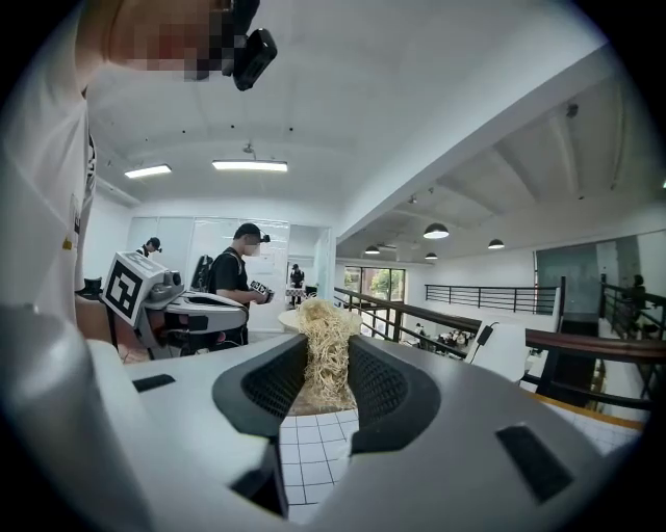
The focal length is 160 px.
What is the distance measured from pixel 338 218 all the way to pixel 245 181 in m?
2.31

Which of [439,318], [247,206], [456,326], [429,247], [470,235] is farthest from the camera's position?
[429,247]

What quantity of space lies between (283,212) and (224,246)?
148.7 cm

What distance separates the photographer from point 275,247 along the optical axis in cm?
327.5

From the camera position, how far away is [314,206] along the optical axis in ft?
11.23

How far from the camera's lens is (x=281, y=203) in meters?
3.28

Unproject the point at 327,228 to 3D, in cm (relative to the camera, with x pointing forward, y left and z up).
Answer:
(351.8, 5.4, 75.9)

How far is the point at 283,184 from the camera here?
10.767ft

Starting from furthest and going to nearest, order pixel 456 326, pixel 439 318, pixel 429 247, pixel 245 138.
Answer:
pixel 429 247, pixel 245 138, pixel 439 318, pixel 456 326

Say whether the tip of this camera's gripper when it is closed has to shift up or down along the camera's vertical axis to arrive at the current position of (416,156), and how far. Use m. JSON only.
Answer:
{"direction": "up", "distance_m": 0.998}

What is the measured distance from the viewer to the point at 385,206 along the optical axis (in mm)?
1844

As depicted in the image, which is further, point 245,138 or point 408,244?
point 408,244

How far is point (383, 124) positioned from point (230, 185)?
3260 millimetres

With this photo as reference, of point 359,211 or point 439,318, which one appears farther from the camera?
point 359,211

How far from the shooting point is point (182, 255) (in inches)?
108.28

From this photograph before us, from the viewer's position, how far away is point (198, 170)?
9.145 ft

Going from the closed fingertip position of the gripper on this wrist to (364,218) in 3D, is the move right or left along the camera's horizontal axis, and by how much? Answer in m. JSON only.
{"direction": "right", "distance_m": 0.536}

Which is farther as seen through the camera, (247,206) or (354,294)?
(247,206)

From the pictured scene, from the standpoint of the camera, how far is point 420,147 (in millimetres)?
1088

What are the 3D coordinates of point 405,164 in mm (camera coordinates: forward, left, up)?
(1315, -740, 950)

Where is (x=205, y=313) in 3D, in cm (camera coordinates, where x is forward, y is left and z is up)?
(15.3, 14.6, -6.1)

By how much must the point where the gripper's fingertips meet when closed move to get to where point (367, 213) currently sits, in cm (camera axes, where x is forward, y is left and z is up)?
(202.3, -54.3, 72.9)

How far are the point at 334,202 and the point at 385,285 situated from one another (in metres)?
5.02

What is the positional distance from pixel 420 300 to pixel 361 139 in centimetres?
774.1

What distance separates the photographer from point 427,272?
7.43 meters

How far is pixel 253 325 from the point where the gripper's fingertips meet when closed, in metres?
3.55

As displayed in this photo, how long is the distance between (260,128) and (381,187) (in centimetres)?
234.8
